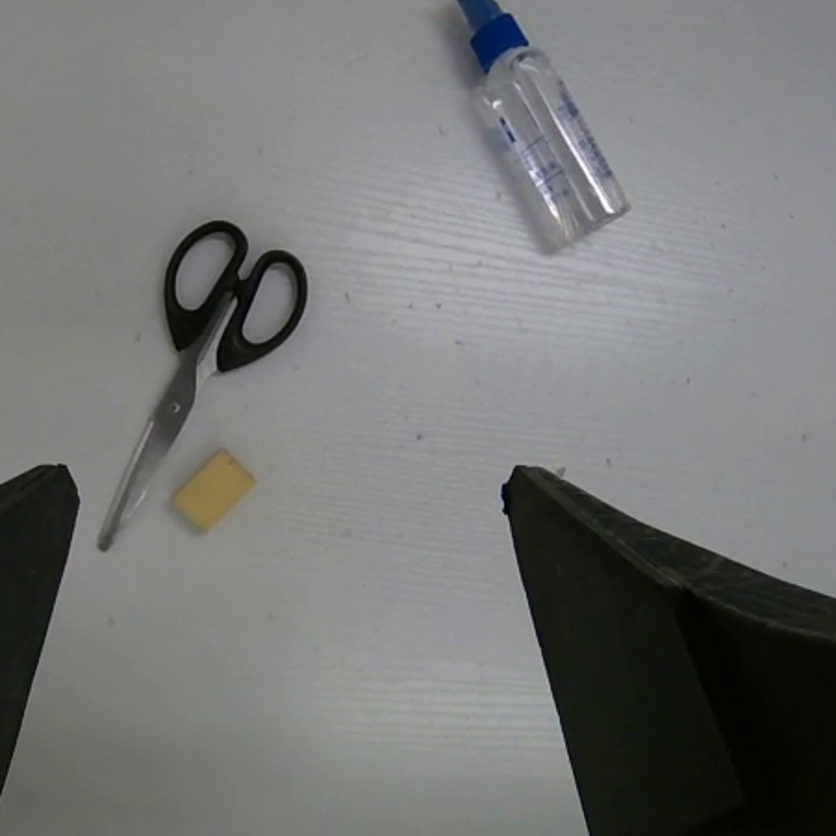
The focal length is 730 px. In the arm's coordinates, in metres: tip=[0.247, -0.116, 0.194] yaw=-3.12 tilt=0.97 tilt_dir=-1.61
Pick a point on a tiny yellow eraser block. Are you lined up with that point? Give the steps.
Tiny yellow eraser block: pixel (221, 482)
Going straight down, the gripper lands at: (268, 469)
Gap right in the image: about -0.021 m
Gap up in the image: about -0.006 m
Image right, in the arm's axes = (cos(yaw), sin(yaw)) = (cos(-3.12), sin(-3.12)) = (-1.000, -0.022)
Image up, in the arm's axes = (-sin(yaw), cos(yaw)) = (0.022, -1.000)
Move = gap right * image right + gap up * image up = -0.021 * (-1.000, -0.022) + (-0.006) * (0.022, -1.000) = (0.021, 0.006) m
New position = tip + move = (0.247, -0.116) + (0.021, 0.006) = (0.268, -0.110) m
Length of the move = sqrt(0.021^2 + 0.006^2) = 0.022 m
Lined up (within 0.02 m)? 0.022 >= 0.02, so no
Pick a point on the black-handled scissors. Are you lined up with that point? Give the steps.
Black-handled scissors: pixel (208, 336)
Going straight down, the gripper lands at: (268, 469)
Gap right in the image: about -0.027 m
Gap up in the image: about 0.061 m
Image right, in the arm's axes = (cos(yaw), sin(yaw)) = (cos(-3.12), sin(-3.12)) = (-1.000, -0.022)
Image up, in the arm's axes = (-sin(yaw), cos(yaw)) = (0.022, -1.000)
Move = gap right * image right + gap up * image up = -0.027 * (-1.000, -0.022) + 0.061 * (0.022, -1.000) = (0.028, -0.060) m
New position = tip + move = (0.247, -0.116) + (0.028, -0.060) = (0.275, -0.176) m
Length of the move = sqrt(0.028^2 + (-0.060)^2) = 0.066 m
Lined up (within 0.02 m)? 0.066 >= 0.02, so no
